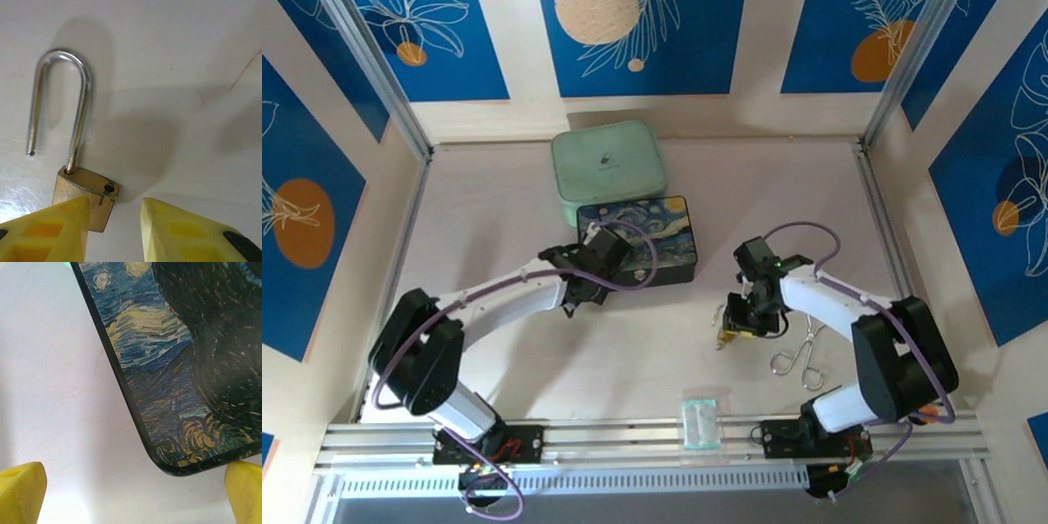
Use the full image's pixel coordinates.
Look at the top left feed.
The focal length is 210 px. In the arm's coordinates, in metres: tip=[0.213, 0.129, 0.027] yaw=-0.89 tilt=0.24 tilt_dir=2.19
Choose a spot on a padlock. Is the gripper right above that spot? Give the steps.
Padlock: at (82, 188)
Going straight down, the gripper lands at: (117, 200)
Gap right in the image ≈ -0.016 m
Gap up in the image ≈ 0.006 m
Image right, in the arm's axes = (cos(yaw), sin(yaw)) = (cos(-0.89), sin(-0.89)) = (0.629, -0.777)
Image up, in the arm's axes = (-sin(yaw), cos(yaw)) = (0.777, 0.629)
Move = gap right × image right + gap up × image up = -0.016 × (0.629, -0.777) + 0.006 × (0.777, 0.629) = (-0.005, 0.016) m
New position = tip + move = (0.213, 0.129) + (-0.005, 0.016) = (0.208, 0.145) m
Length of the move = √((-0.005)² + 0.016²) = 0.017 m
Lined up (within 0.02 m)? 0.017 < 0.02, so yes
